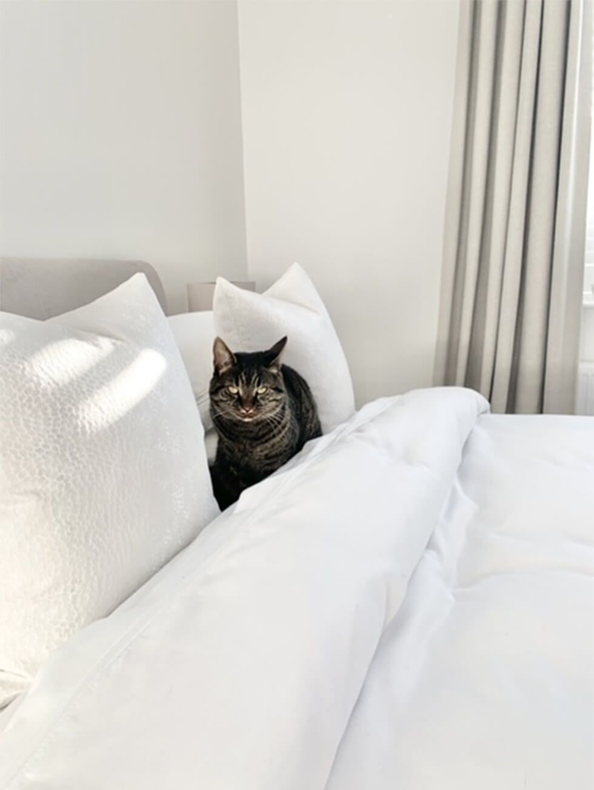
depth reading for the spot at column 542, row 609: 1.03 meters.
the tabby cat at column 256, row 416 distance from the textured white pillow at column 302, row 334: 0.32 meters.
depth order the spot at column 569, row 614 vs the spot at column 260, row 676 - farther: The spot at column 569, row 614.
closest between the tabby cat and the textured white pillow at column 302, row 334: The tabby cat.
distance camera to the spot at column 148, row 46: 2.07 meters.
